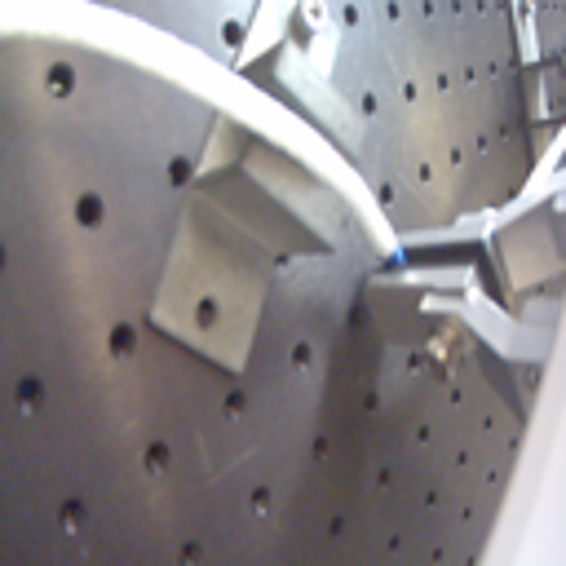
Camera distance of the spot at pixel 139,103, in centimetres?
10.7 centimetres
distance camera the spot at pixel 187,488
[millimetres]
117 millimetres
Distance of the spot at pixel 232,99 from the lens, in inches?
3.3 inches
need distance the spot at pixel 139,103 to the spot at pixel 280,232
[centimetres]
4.2 centimetres
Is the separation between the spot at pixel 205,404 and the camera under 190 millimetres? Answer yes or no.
yes
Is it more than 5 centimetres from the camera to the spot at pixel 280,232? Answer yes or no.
yes
